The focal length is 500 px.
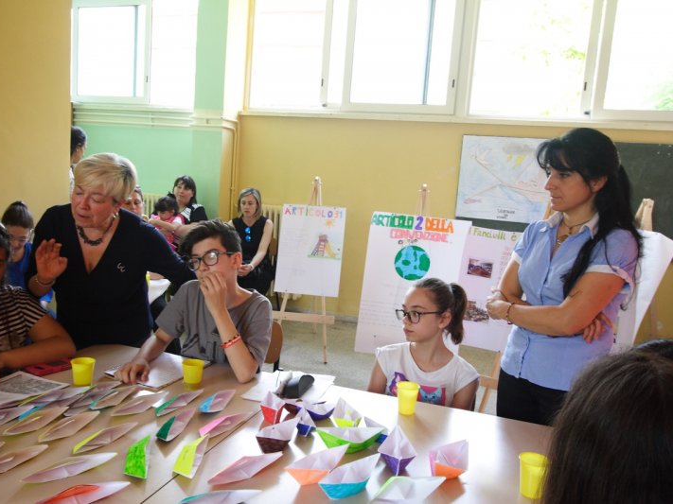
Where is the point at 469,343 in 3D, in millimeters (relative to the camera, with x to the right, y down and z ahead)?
(864, 599, 3280)

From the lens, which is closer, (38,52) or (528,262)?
(528,262)

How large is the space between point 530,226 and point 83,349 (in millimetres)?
1742

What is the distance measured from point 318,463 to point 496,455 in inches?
19.2

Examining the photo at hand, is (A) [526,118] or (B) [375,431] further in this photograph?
(A) [526,118]

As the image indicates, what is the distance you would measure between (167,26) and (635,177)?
16.4 ft

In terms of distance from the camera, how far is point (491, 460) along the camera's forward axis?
1.25 m

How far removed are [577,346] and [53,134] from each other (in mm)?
2670

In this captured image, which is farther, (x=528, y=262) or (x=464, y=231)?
(x=464, y=231)

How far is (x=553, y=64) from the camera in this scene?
4.57m

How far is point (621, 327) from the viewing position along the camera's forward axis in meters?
2.90

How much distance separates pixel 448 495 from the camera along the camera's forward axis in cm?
109

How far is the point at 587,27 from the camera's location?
4417 mm

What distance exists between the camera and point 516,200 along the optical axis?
4.59 m

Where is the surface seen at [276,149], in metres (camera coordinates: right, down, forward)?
(-0.64, -1.09, 5.30)

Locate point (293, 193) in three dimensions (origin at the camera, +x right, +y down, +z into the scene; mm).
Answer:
(-454, -624, 5296)

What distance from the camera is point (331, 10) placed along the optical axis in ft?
16.5

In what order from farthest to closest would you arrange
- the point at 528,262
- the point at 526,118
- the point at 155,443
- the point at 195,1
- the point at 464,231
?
the point at 195,1 > the point at 526,118 > the point at 464,231 > the point at 528,262 > the point at 155,443

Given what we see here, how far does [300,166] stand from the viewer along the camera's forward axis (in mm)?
5235

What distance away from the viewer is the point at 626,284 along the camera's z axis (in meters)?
1.63

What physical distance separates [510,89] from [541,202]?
111cm

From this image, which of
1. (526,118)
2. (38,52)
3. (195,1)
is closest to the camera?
(38,52)

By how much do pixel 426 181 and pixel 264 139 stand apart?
5.84ft
